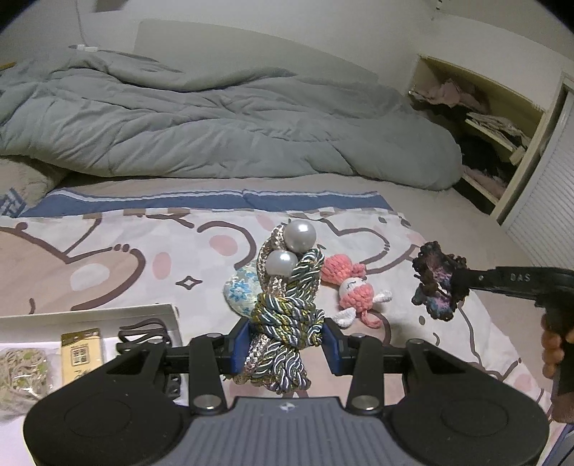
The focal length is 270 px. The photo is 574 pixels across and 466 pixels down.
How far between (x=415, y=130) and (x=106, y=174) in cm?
116.1

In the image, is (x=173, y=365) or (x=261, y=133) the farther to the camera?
(x=261, y=133)

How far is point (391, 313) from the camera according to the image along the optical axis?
0.41 meters

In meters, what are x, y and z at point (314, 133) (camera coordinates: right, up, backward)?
(0.083, 0.375, -0.713)

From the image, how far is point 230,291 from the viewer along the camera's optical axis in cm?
34.9

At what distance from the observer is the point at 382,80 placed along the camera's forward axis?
1.13m

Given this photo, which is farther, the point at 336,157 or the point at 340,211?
the point at 336,157

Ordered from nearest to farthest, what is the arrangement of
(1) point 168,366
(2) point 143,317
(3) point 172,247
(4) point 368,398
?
(4) point 368,398, (1) point 168,366, (2) point 143,317, (3) point 172,247

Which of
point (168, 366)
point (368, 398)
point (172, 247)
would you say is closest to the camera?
point (368, 398)

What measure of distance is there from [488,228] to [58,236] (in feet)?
4.24

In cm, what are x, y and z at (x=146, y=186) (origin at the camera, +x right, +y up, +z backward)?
(-30.6, 16.5, -51.3)

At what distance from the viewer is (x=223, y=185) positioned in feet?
1.93

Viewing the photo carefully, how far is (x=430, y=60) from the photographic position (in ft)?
3.29

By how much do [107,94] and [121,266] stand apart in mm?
516

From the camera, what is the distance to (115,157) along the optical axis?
1.524ft

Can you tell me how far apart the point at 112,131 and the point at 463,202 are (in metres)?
1.30

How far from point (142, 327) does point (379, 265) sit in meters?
0.42

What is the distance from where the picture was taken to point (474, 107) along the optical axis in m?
1.01

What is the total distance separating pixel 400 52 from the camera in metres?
1.02

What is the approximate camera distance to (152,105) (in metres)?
0.55

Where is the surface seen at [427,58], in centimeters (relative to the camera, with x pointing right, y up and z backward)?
(78.2, 112.6, -100.2)

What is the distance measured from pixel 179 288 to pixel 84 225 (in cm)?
21.7

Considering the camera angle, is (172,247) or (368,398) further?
(172,247)
